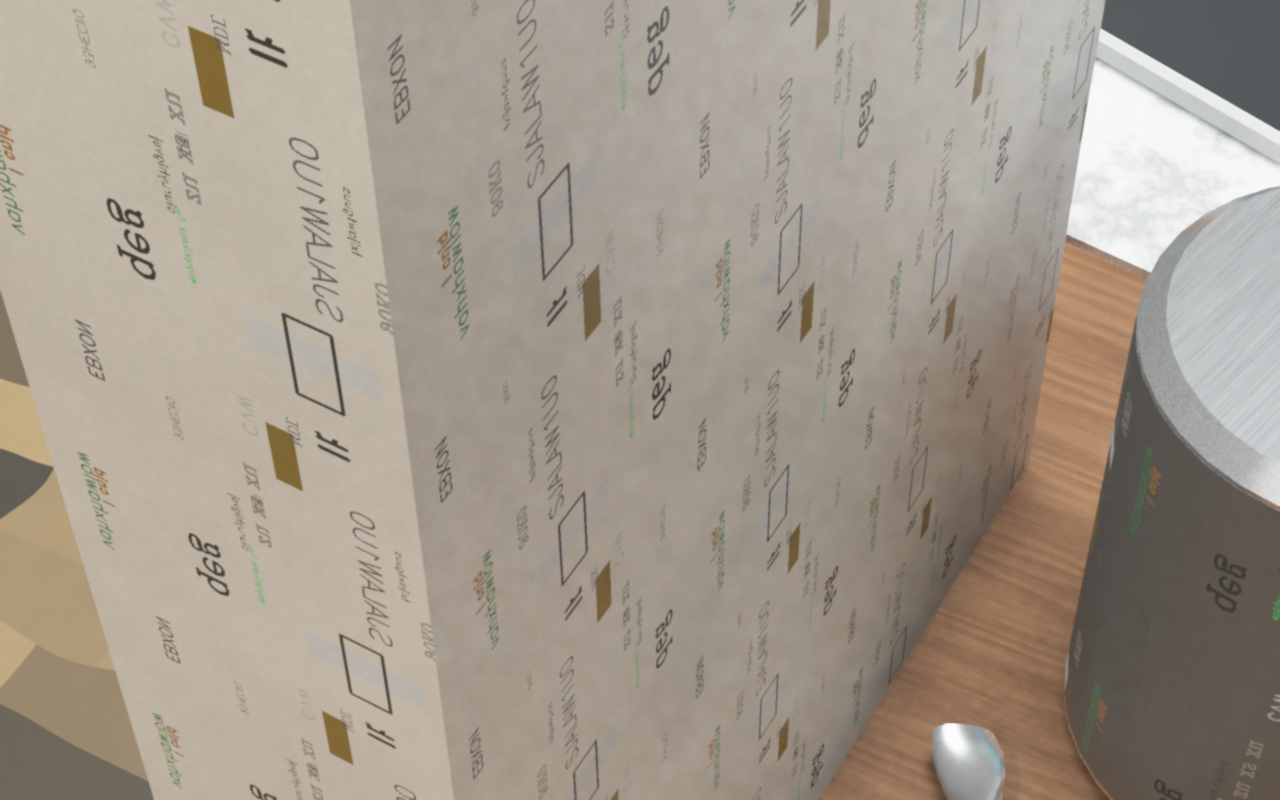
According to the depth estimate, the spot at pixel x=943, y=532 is 0.480 m from the camera.
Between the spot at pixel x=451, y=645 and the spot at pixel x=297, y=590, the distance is 0.019 m.
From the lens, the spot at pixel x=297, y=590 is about 0.286 m away.
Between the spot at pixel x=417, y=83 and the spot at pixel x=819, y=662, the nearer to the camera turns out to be the spot at pixel x=417, y=83.
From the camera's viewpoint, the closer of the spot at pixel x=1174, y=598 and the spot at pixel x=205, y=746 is the spot at pixel x=205, y=746.
